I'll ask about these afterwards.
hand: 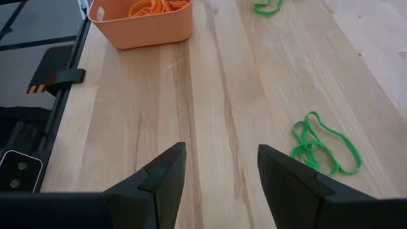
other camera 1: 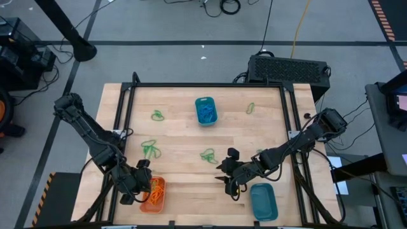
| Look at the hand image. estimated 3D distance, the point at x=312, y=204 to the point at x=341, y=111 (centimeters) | 22.3 |
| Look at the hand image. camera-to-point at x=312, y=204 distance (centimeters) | 6.2 |
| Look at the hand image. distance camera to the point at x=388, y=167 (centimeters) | 20.4 |
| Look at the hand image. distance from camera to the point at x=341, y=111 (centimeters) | 24.1 |
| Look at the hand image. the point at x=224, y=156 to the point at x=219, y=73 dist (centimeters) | 12.1 |
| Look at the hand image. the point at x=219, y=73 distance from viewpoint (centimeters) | 29.1 |
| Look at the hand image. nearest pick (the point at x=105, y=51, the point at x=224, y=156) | point at x=224, y=156 |
